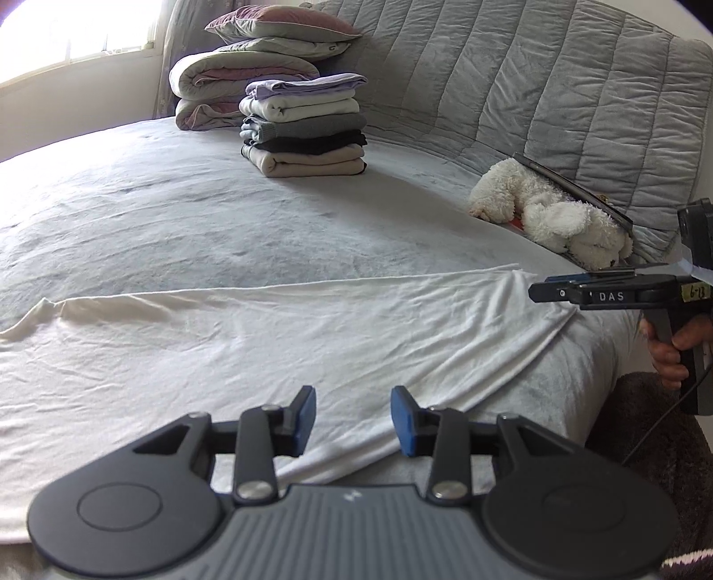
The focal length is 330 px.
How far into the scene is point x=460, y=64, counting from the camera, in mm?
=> 701 mm
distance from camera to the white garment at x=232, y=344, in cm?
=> 20.9 cm
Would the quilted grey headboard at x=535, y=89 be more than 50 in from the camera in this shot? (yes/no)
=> No
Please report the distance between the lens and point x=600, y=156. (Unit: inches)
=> 19.6 in
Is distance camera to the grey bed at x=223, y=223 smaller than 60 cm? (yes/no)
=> Yes
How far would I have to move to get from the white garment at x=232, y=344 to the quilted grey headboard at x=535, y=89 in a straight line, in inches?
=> 33.2 in
